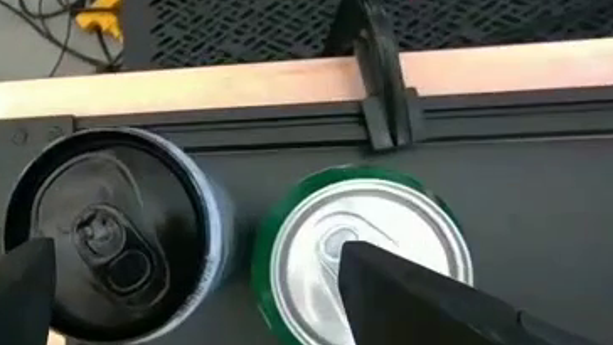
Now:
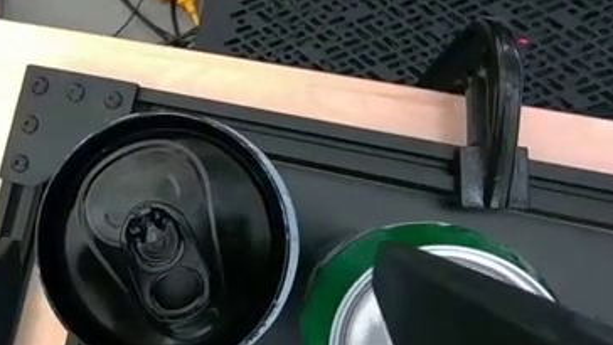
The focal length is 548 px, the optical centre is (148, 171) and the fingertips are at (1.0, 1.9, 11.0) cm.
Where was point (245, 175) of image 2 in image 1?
[162, 166]
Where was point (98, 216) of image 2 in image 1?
[51, 228]
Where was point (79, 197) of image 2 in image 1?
[37, 218]
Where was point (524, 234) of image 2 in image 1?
[427, 160]
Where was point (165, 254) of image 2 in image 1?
[112, 245]
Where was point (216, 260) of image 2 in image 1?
[154, 239]
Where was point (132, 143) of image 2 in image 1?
[65, 162]
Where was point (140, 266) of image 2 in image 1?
[93, 259]
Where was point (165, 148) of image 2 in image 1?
[94, 160]
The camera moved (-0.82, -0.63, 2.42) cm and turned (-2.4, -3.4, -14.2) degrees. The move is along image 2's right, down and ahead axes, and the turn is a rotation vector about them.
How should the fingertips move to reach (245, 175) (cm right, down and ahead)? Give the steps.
In image 1: (162, 166)
Lens distortion: small
Corrected for the turn = (162, 166) rotated by (2.4, 3.4, 14.2) degrees = (198, 151)
Parallax in x = 198 - 245 = -47 px
Pixels from centre = 198 - 148 = 50 px
Depth = (focal length * move right - pixels from centre * move ahead) / parallax = (548 * (-0.82) - 50 * 2.42) / (-47) = (-449.36 - 121) / (-47) = -570.36 / (-47) = 12.1 cm
Right of the camera = (x - centre x) * depth / focal length = (245 - 148) * 12.1 / 548 = 2.1 cm
Down from the camera = (y - centre y) * depth / focal length = (175 - 171) * 12.1 / 548 = 0.1 cm
From the fingertips = (right, down, depth) - fingertips = (2.1, 0.1, 12.1) - (1.0, 1.9, 11.0) = (1.1, -1.8, 1.1) cm
Between the fingers? no
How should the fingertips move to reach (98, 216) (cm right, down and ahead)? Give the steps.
In image 1: (51, 228)
Lens distortion: small
Corrected for the turn = (51, 228) rotated by (2.4, 3.4, 14.2) degrees = (76, 183)
Parallax in y = 183 - 216 = -33 px
Pixels from centre = 183 - 171 = 12 px
Depth = (focal length * move down - pixels from centre * move ahead) / parallax = (548 * (-0.63) - 12 * 2.42) / (-33) = (-345.24 - 29.04) / (-33) = -374.28 / (-33) = 11.3 cm
Right of the camera = (x - centre x) * depth / focal length = (98 - 148) * 11.3 / 548 = -1.0 cm
Down from the camera = (y - centre y) * depth / focal length = (216 - 171) * 11.3 / 548 = 0.9 cm
From the fingertips = (right, down, depth) - fingertips = (-1.0, 0.9, 11.3) - (1.0, 1.9, 11.0) = (-2.0, -1.0, 0.3) cm
Between the fingers? maybe
